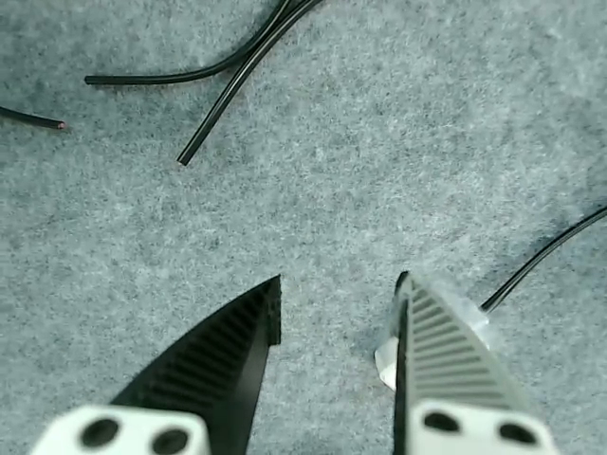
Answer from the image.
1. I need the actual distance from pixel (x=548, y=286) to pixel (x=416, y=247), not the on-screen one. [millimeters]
~68 mm
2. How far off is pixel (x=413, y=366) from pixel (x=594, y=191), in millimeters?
~148 mm
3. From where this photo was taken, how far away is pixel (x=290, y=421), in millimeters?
~242 mm
